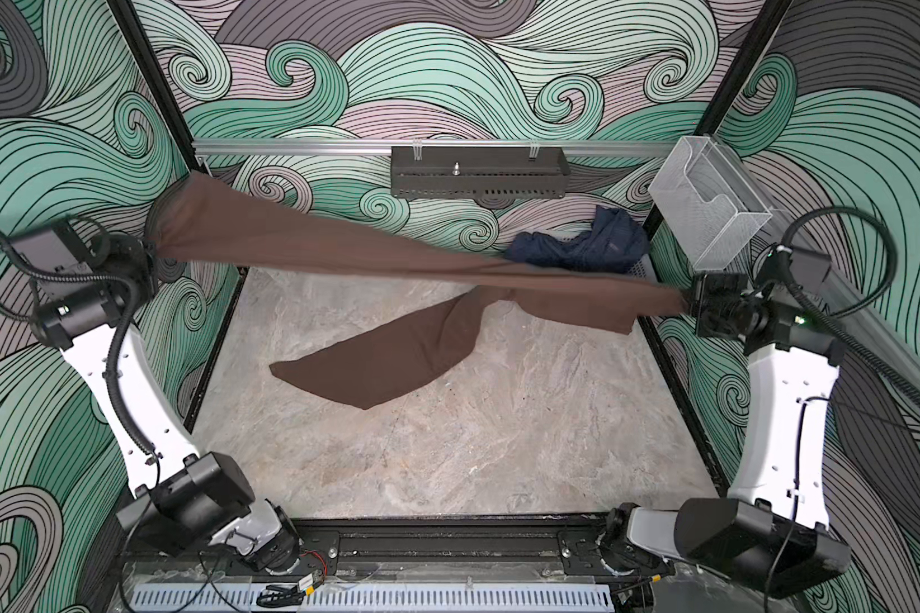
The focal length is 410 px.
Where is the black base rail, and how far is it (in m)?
(323, 538), 0.757 m
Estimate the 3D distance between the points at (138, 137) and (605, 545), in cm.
117.3
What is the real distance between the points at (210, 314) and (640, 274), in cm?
118.9
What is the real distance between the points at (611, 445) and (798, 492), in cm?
53.4
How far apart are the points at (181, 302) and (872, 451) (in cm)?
132.8
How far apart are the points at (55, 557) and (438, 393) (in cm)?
71.8
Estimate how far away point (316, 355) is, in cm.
103.6
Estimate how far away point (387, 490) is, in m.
0.83
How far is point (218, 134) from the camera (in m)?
0.98
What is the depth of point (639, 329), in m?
1.10
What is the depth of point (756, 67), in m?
0.83
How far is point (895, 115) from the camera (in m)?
0.59
